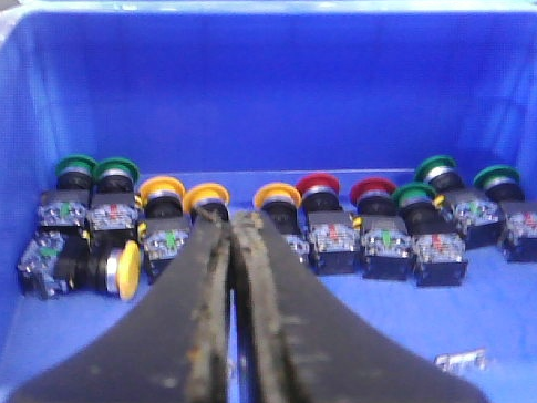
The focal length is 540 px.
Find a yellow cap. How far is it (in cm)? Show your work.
Position in the image: (128, 265)
Edge pixels: (125, 299), (131, 240)
Apparent span = √((131 - 125)² + (299 - 240)²) = 59 px
True span ≈ 3.9 cm
Distance = focal length × true span / apparent span = 540 × 3.9 / 59 = 35.7 cm
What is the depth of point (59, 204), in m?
0.411
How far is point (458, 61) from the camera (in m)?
0.450
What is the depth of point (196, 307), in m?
0.076
